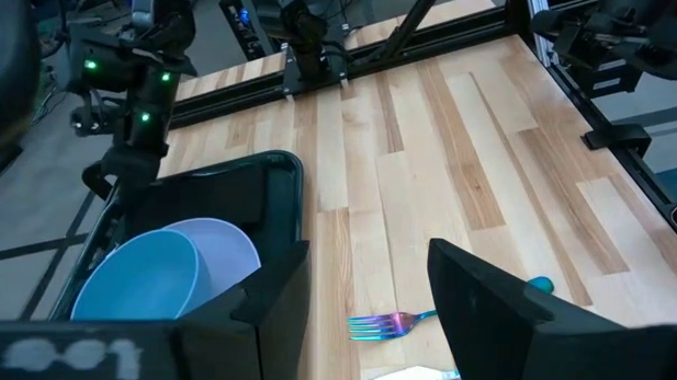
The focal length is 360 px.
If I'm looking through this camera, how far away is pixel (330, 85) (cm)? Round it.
Roughly 66 cm
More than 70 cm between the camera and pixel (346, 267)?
No
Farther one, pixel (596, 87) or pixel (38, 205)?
Pixel (38, 205)
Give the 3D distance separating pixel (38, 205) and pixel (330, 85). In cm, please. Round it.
Roughly 258 cm
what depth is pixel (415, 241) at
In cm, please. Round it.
Roughly 41 cm
